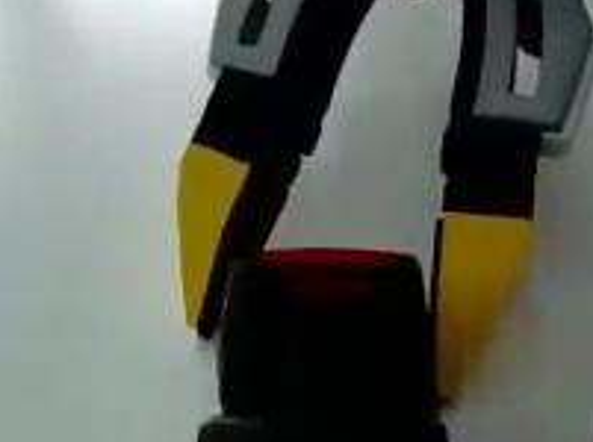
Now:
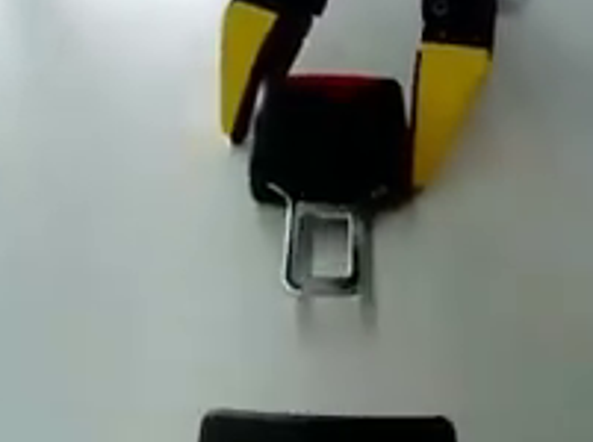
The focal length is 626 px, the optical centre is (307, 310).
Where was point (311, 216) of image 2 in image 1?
moved
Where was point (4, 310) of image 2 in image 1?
[2, 329]
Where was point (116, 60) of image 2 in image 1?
[112, 85]
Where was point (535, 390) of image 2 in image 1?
[529, 400]
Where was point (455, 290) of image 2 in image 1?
hidden
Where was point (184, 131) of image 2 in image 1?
hidden
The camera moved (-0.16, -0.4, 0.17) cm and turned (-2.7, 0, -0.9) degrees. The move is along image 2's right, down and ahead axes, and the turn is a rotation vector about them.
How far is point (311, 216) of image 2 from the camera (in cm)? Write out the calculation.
Match in image 1: it moved, so can't triangulate
Estimated depth ~ 18.9 cm
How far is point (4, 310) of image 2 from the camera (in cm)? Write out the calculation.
Match in image 1: (2, 329)
Lens distortion: too large to triangulate
Estimated depth ~ 17.0 cm
